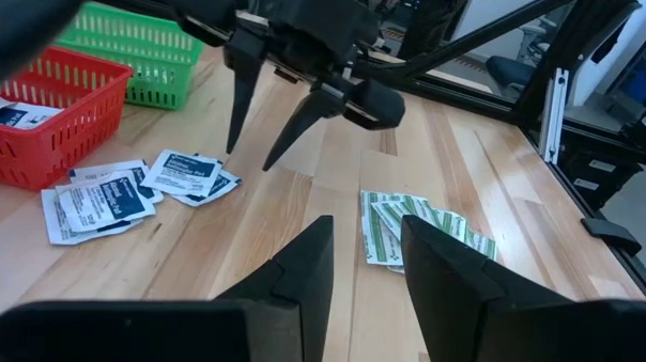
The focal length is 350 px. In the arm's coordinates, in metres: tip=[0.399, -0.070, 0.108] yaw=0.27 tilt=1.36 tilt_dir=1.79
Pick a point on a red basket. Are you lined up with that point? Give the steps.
Red basket: at (71, 80)
Spot straight below the gripper: below the image
Error right in the image ≈ -0.222 m
Error up in the image ≈ 0.198 m
Image right, in the arm's axes = (cos(yaw), sin(yaw)) = (cos(0.27), sin(0.27)) = (0.964, 0.267)
Image up, in the arm's axes = (-sin(yaw), cos(yaw)) = (-0.267, 0.964)
Move = error right × image right + error up × image up = -0.222 × (0.964, 0.267) + 0.198 × (-0.267, 0.964) = (-0.267, 0.132) m
Target = tip + move = (0.399, -0.070) + (-0.267, 0.132) = (0.132, 0.062) m
Length of the move = √((-0.267)² + 0.132²) = 0.298 m
Lined up (within 0.02 m)? 0.298 ≥ 0.02, so no
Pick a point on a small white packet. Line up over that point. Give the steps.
Small white packet: at (182, 174)
Spot straight below the gripper: below the image
Error right in the image ≈ -0.114 m
Error up in the image ≈ 0.150 m
Image right, in the arm's axes = (cos(yaw), sin(yaw)) = (cos(0.27), sin(0.27)) = (0.964, 0.267)
Image up, in the arm's axes = (-sin(yaw), cos(yaw)) = (-0.267, 0.964)
Move = error right × image right + error up × image up = -0.114 × (0.964, 0.267) + 0.150 × (-0.267, 0.964) = (-0.150, 0.114) m
Target = tip + move = (0.399, -0.070) + (-0.150, 0.114) = (0.249, 0.044) m
Length of the move = √((-0.150)² + 0.114²) = 0.188 m
Already lined up (within 0.02 m)? 0.188 ≥ 0.02, so no
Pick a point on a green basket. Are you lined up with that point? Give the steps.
Green basket: at (139, 41)
Spot straight below the gripper: below the image
Error right in the image ≈ -0.223 m
Error up in the image ≈ 0.318 m
Image right, in the arm's axes = (cos(yaw), sin(yaw)) = (cos(0.27), sin(0.27)) = (0.964, 0.267)
Image up, in the arm's axes = (-sin(yaw), cos(yaw)) = (-0.267, 0.964)
Move = error right × image right + error up × image up = -0.223 × (0.964, 0.267) + 0.318 × (-0.267, 0.964) = (-0.300, 0.247) m
Target = tip + move = (0.399, -0.070) + (-0.300, 0.247) = (0.099, 0.177) m
Length of the move = √((-0.300)² + 0.247²) = 0.389 m
Lined up (within 0.02 m)? 0.389 ≥ 0.02, so no
